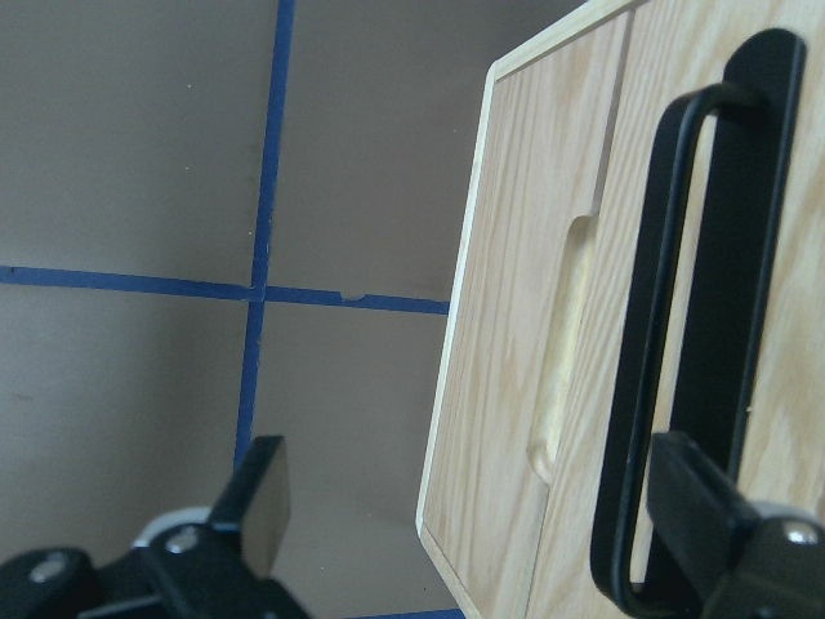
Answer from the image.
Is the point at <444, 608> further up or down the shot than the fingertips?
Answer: down
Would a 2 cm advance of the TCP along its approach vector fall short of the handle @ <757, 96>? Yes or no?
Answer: yes
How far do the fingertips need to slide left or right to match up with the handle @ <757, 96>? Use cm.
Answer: right 8.8 cm
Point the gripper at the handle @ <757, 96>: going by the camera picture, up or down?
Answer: up
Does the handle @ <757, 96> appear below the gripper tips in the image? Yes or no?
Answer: no
